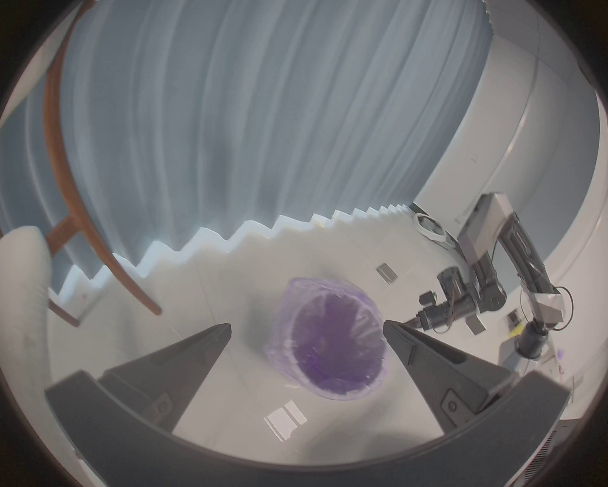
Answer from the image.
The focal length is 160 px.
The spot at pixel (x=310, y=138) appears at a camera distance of 60.3 cm.
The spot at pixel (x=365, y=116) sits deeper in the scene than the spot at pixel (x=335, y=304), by 25.2 cm.
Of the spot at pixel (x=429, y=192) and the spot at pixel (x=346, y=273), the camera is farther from the spot at pixel (x=429, y=192).
